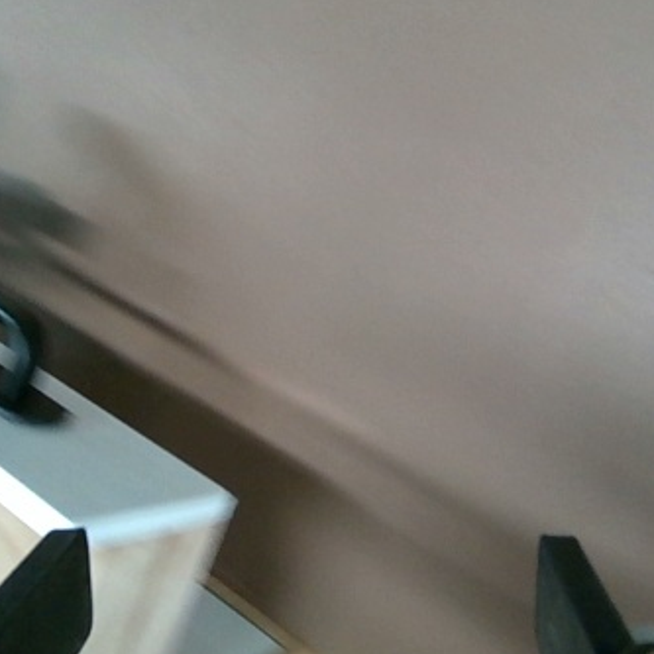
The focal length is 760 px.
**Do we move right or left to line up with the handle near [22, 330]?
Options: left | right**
left

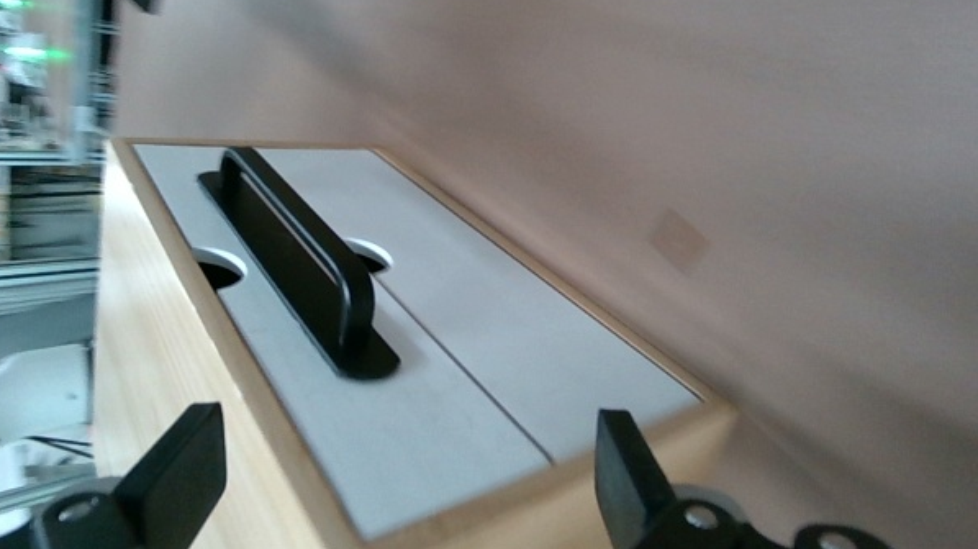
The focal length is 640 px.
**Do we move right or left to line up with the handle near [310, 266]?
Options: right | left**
left

